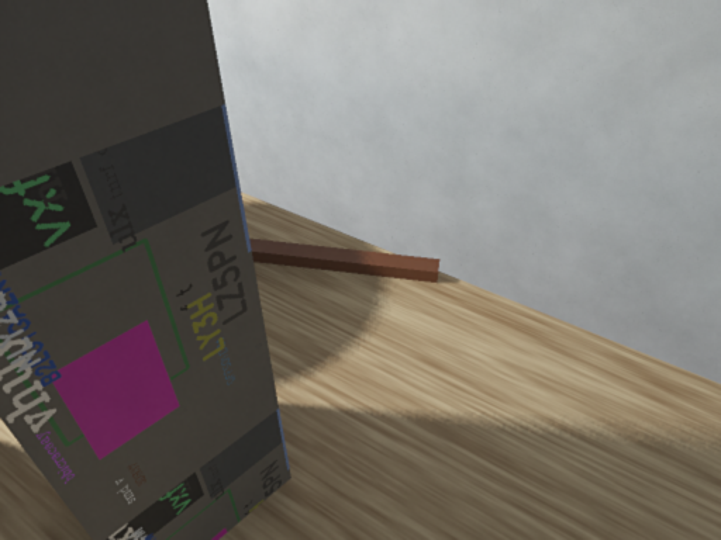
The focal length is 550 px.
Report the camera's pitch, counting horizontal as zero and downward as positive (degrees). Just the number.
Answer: 41
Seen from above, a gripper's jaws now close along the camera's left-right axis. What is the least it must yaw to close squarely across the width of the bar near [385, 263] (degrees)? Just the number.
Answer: 80
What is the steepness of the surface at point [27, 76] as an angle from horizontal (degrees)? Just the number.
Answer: 90
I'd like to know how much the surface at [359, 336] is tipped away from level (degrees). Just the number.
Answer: 0
